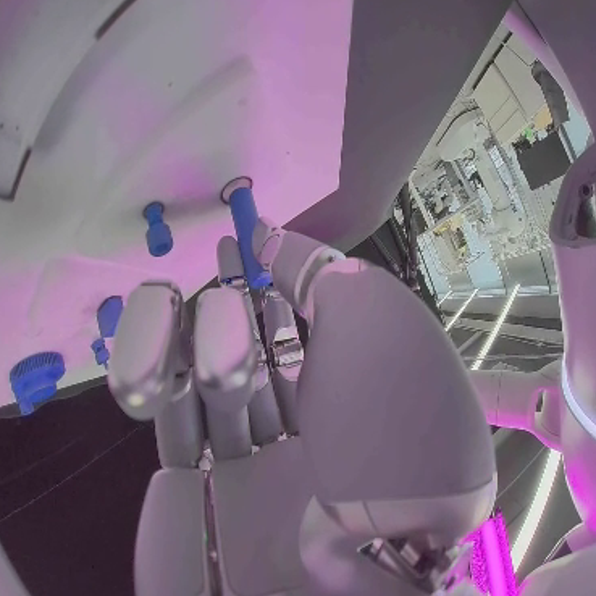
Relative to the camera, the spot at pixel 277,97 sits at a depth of 0.091 m.
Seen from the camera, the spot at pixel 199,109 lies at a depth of 0.073 m.
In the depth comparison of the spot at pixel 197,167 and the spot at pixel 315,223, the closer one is the spot at pixel 197,167.
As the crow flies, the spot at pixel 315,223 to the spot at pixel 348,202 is 0.052 m.
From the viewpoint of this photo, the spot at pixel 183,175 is 0.096 m away.
